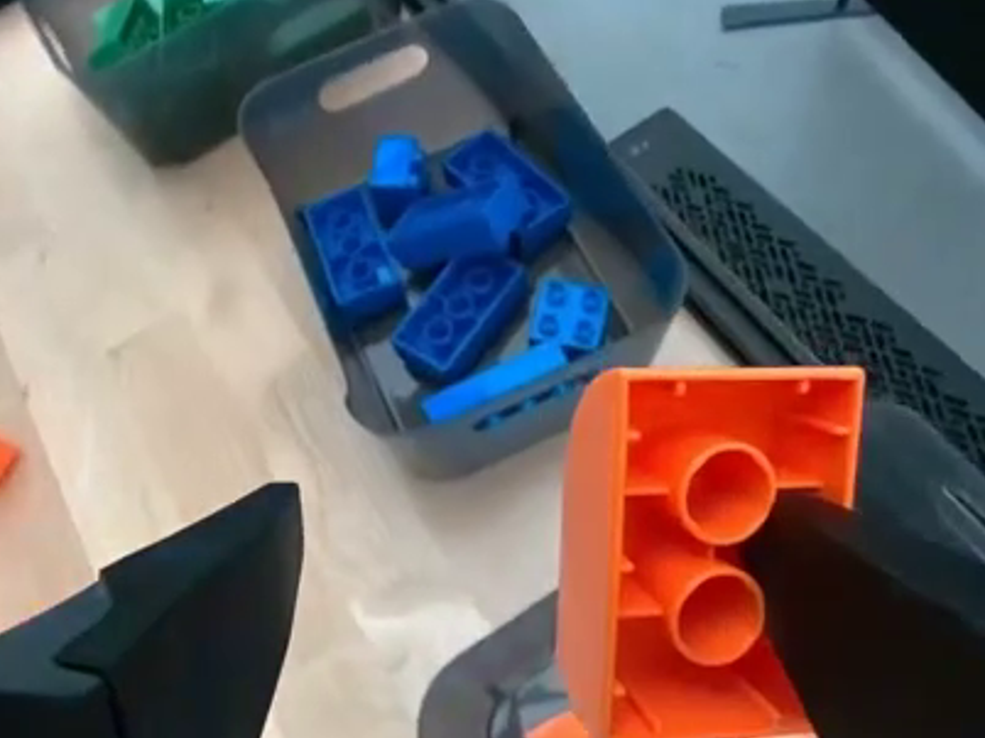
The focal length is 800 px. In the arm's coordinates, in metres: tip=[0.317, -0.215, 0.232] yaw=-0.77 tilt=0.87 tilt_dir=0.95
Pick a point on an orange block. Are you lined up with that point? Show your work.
Orange block: at (709, 557)
Where the gripper would land if lowered vertically: (542, 535)
Gap right in the image ≈ 0.022 m
Gap up in the image ≈ -0.007 m
Image right, in the arm's axes = (cos(yaw), sin(yaw)) = (cos(-0.77), sin(-0.77)) = (0.718, -0.696)
Image up, in the arm's axes = (-sin(yaw), cos(yaw)) = (0.696, 0.718)
Move = gap right · image right + gap up · image up = 0.022 · (0.718, -0.696) + (-0.007) · (0.696, 0.718) = (0.011, -0.020) m
Goal = tip + move = (0.317, -0.215) + (0.011, -0.020) = (0.328, -0.235) m
Distance to move = √(0.011² + (-0.020)²) = 0.023 m
Lined up (within 0.02 m)? 0.023 ≥ 0.02, so no
